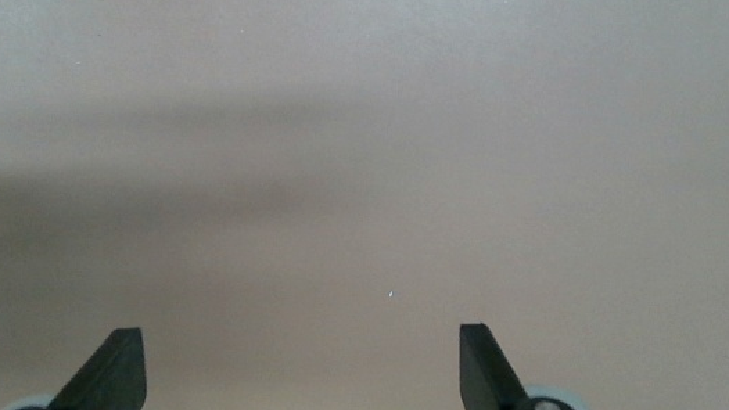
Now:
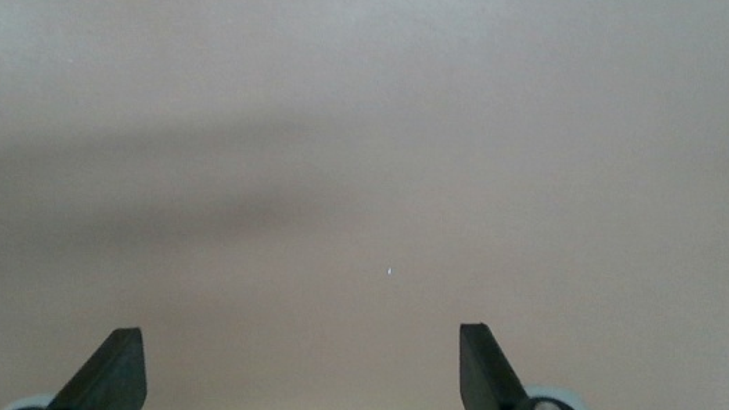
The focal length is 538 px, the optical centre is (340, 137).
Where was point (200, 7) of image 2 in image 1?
[212, 15]
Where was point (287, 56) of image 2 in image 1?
[298, 69]
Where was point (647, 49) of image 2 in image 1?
[674, 82]
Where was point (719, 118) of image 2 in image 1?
out of view
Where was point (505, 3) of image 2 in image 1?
[527, 27]
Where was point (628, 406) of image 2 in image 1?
out of view
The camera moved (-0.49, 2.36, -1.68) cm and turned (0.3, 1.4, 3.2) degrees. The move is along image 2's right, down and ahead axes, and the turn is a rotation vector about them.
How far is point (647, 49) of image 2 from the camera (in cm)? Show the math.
Same point in image 1: (674, 82)
Lens distortion: small
With the camera's turn undone = (674, 82) rotated by (-0.3, -1.4, -3.2) degrees = (652, 68)
Shift in y = 68 - 49 = 19 px
Pixels from centre = 68 - 137 = -69 px
Depth = (focal length × move down - pixels from centre × move ahead) / shift = (538 × 2.36 - (-69) × (-1.68)) / 19 = (1269.68 - 115.92) / 19 = 1153.76 / 19 = 60.7 cm
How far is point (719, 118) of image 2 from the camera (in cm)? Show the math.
Same point in image 1: out of view, so can't triangulate
Depth by eye ≈ 62.0 cm
